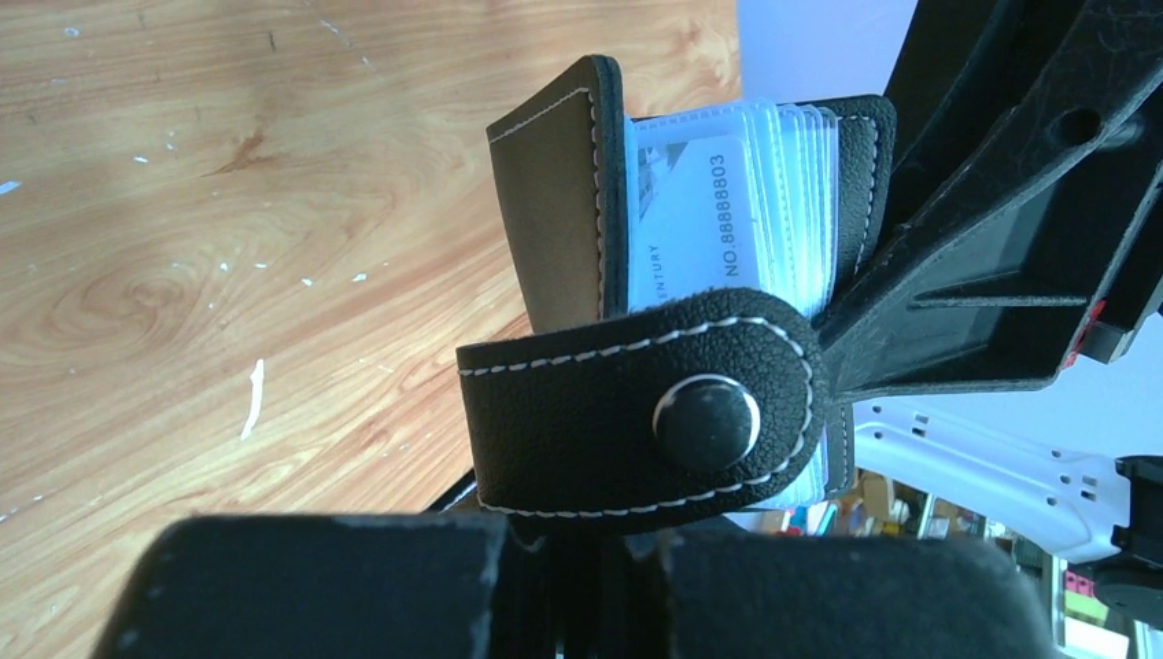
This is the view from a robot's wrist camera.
- In the photo, compared with the whitish printed credit card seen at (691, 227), is the dark round snap stud down or up?
1: up
2: down
- 2: down
- When the card holder seen at (562, 387) is moved to the whitish printed credit card, is the motion up or down in the image?
1: up
2: down
- 1: up
- Would the robot find the dark round snap stud too wide for its fingers, which open to 3 centimeters?
1: Yes
2: No
- 2: No
